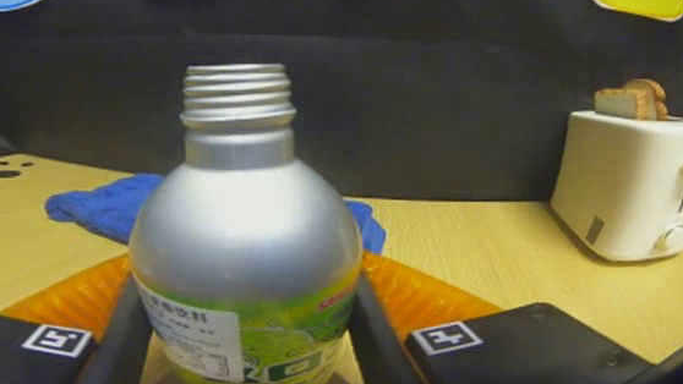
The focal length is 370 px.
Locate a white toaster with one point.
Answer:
(638,181)

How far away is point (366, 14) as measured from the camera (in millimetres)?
348

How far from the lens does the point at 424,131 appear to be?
16.50 inches

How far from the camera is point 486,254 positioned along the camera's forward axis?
0.298 m

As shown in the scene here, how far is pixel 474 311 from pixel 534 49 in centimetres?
38.4

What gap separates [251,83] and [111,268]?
9.1 cm

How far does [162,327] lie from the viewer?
0.314 feet

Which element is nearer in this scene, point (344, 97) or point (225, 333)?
point (225, 333)

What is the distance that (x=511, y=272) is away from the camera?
0.875 ft

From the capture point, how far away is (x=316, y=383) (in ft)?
0.420

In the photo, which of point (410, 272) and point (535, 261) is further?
point (535, 261)

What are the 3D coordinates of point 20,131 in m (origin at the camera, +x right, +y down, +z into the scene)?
(-0.530, -0.093, 0.437)

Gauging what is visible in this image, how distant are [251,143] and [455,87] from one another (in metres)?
0.354

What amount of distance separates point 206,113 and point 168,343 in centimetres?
8.3

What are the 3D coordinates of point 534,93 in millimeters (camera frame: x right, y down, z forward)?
(245, -116, 385)

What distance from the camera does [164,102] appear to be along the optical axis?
409 mm

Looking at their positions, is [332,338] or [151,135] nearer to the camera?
[332,338]

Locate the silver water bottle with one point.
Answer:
(242, 212)

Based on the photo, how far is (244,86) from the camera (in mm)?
88
